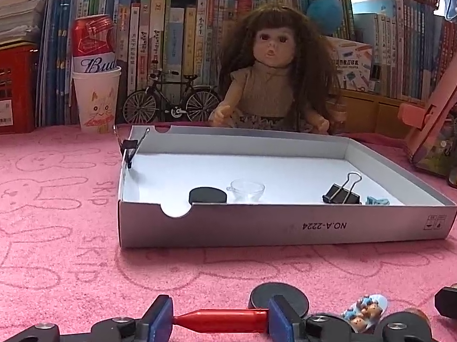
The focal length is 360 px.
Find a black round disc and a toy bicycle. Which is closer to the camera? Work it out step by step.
Black round disc: at (197, 192), depth ≈ 31.4 cm
Toy bicycle: at (144, 106), depth ≈ 56.8 cm
Depths: 31.4 < 56.8
Closer: black round disc
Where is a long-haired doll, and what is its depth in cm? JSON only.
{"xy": [279, 80], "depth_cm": 51.1}
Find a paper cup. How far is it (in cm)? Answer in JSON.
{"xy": [94, 89], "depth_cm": 47.2}
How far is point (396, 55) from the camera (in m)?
0.612
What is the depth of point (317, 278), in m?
0.228
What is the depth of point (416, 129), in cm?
53.3
